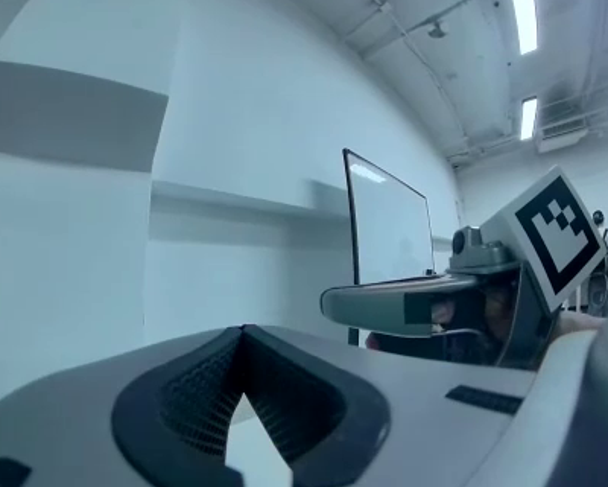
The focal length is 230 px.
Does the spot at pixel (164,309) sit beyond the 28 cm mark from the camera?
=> Yes.
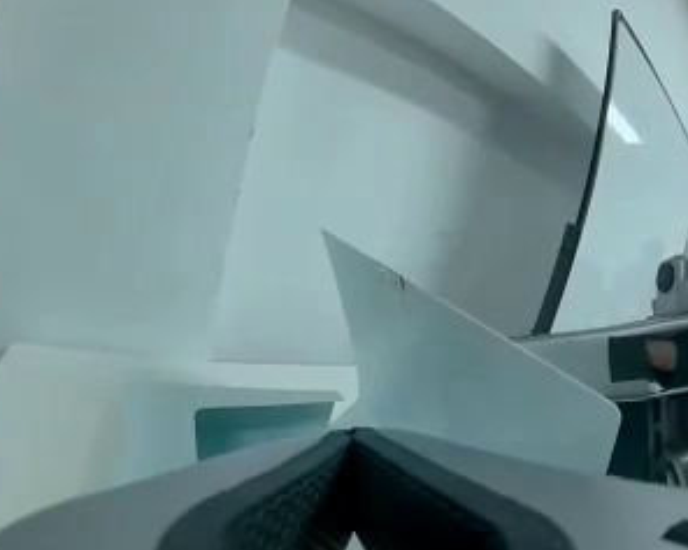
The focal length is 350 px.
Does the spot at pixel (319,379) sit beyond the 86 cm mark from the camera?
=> No.
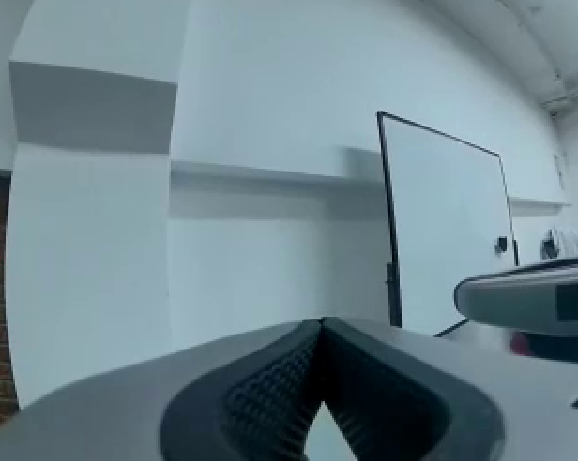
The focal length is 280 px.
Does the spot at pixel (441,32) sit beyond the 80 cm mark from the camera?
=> Yes.
